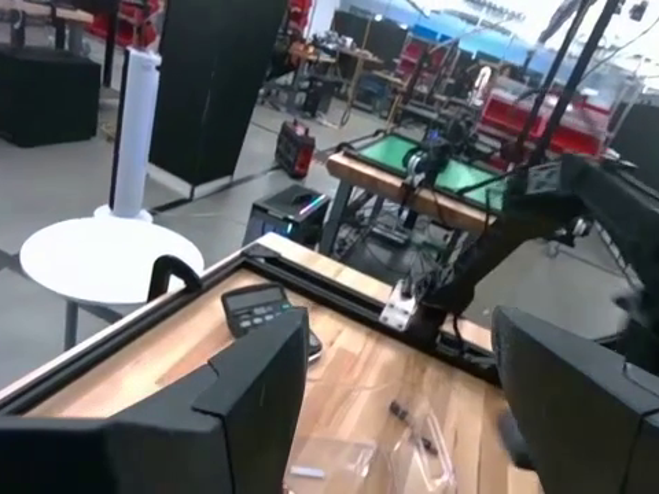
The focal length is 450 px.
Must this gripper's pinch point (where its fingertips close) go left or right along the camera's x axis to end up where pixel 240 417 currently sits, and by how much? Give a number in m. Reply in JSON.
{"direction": "left", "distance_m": 0.031}

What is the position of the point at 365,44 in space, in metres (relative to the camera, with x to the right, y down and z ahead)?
(0.448, -2.454, 5.367)

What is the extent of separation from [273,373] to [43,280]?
111.9 centimetres

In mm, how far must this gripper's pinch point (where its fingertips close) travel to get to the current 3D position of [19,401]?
542

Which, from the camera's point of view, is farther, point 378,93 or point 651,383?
point 378,93

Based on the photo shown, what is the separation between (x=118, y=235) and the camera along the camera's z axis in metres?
1.25

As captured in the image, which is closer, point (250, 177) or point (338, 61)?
point (250, 177)

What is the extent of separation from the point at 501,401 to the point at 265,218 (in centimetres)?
143.2

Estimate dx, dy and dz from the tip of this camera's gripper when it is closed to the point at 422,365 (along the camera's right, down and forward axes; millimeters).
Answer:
(144, 188, 660)

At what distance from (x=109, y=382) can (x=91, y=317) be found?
57.12 inches

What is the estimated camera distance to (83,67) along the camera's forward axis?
11.053ft

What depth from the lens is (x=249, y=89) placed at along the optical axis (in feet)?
10.79

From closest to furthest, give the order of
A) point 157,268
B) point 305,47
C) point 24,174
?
point 157,268 → point 24,174 → point 305,47

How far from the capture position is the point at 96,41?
4596mm

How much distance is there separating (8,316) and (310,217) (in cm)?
126.9

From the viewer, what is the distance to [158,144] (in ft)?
10.80

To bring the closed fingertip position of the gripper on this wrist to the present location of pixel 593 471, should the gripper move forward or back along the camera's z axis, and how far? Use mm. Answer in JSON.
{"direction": "back", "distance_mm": 42}

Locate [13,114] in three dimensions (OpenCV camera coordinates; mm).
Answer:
(-2114, -890, 3149)

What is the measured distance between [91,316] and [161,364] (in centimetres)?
144.2

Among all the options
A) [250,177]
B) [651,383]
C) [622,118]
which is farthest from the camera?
[622,118]

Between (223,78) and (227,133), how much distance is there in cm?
41.2

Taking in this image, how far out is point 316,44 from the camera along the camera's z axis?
17.641 feet

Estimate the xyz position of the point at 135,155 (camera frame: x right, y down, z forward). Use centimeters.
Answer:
(-104.6, -49.5, 249.7)

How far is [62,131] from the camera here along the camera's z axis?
3.45 m

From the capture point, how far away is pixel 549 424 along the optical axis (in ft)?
0.26

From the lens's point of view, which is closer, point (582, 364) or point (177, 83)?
point (582, 364)

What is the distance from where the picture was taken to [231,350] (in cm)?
7.9
